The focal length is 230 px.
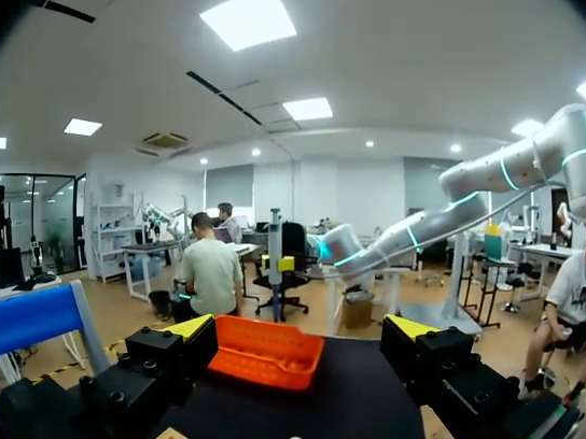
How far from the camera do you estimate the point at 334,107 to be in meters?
2.901

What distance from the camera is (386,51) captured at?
1.567 metres

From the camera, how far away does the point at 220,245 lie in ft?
5.356

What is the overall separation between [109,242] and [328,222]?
4262mm

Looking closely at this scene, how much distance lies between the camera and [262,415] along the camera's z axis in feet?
0.991

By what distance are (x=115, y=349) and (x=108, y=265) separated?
8.938ft

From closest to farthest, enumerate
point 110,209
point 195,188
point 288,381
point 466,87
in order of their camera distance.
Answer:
point 288,381 < point 466,87 < point 110,209 < point 195,188

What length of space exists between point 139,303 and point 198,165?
3904 mm

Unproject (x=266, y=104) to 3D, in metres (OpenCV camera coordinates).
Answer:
(-0.361, -1.568, 2.828)

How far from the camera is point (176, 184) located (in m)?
5.426

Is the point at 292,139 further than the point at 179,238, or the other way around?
the point at 292,139

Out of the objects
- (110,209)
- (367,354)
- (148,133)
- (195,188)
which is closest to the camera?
(367,354)

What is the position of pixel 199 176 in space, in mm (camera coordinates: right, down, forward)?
(-2762, -1293, 6342)

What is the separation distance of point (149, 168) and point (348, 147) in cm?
454.9

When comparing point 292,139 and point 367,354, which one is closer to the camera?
point 367,354

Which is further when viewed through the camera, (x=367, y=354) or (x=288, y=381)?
(x=367, y=354)

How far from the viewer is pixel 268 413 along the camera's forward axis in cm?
30.8

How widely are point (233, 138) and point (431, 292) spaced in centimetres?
434.7

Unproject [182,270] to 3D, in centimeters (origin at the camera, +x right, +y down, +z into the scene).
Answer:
(-81.8, 36.7, 152.2)

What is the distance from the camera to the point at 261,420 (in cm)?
28.9

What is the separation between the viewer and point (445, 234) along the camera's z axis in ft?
1.683

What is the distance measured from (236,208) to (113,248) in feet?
10.777

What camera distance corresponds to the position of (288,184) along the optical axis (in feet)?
18.215
